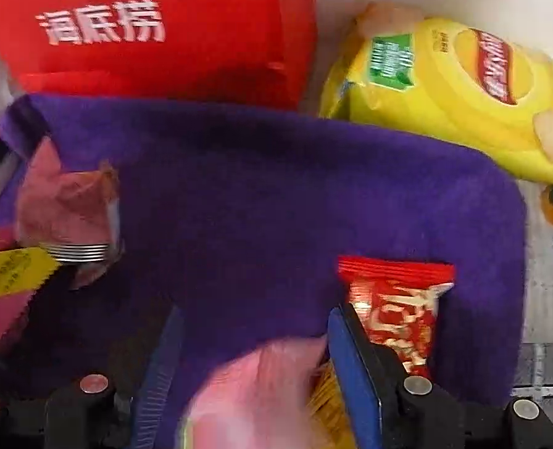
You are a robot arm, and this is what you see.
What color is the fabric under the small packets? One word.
Purple
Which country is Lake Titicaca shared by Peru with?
Peru shares Lake Titicaca with Bolivia.
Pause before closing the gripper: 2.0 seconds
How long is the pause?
The pause is 2.0 seconds.
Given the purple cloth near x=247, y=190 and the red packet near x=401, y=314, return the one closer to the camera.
red packet
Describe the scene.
A gripper with two blue-padded fingers reaches over a soft-looking container holding several small wrapped packets. A large package with Chinese lettering and a shiny yellow bag lie just beyond its far edge.
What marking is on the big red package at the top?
White Chinese characters
